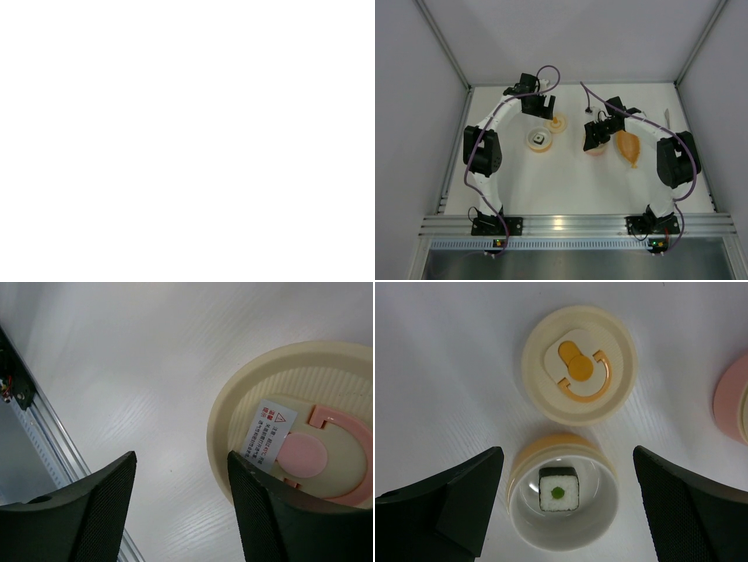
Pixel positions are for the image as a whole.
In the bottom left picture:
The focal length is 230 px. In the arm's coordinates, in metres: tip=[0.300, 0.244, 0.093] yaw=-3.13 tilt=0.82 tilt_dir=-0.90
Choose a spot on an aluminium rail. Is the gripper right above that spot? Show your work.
Aluminium rail: pixel (35, 428)
Where the gripper would land: (228, 427)
Error right in the picture ≈ -0.404 m
Error up in the picture ≈ -0.067 m
Picture right, in the arm's axes = (cos(yaw), sin(yaw)) = (cos(-3.13), sin(-3.13)) = (-1.000, -0.012)
Picture up, in the arm's axes = (-sin(yaw), cos(yaw)) = (0.012, -1.000)
Move = error right × picture right + error up × picture up = -0.404 × (-1.000, -0.012) + (-0.067) × (0.012, -1.000) = (0.403, 0.072) m
Goal = tip + move = (0.300, 0.244) + (0.403, 0.072) = (0.703, 0.316) m
Length of the move = √(0.403² + 0.072²) = 0.409 m
Lined up (within 0.02 m)? 0.409 ≥ 0.02, so no
